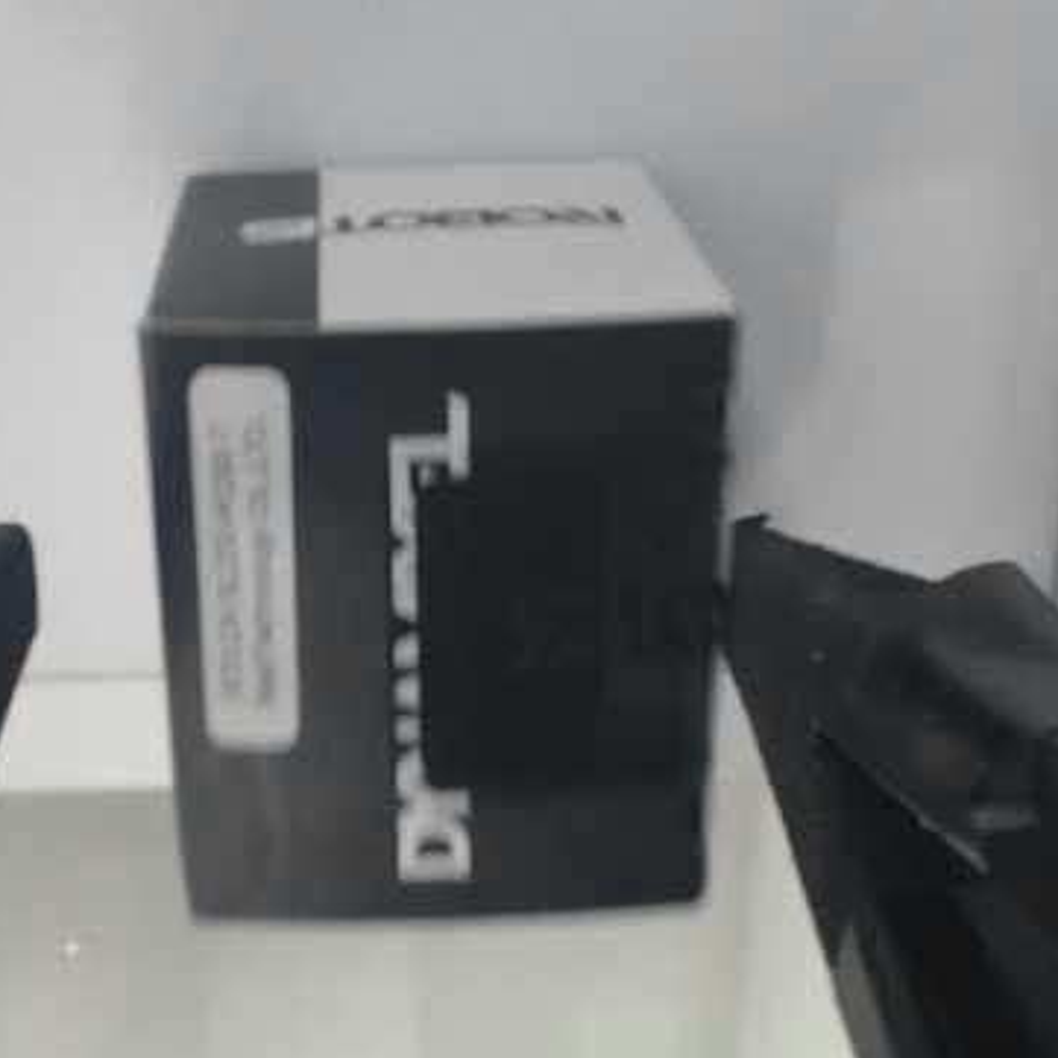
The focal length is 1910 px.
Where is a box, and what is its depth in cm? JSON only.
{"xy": [435, 385], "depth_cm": 15.2}
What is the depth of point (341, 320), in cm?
15.2
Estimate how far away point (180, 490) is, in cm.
15.8
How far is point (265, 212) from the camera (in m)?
0.184
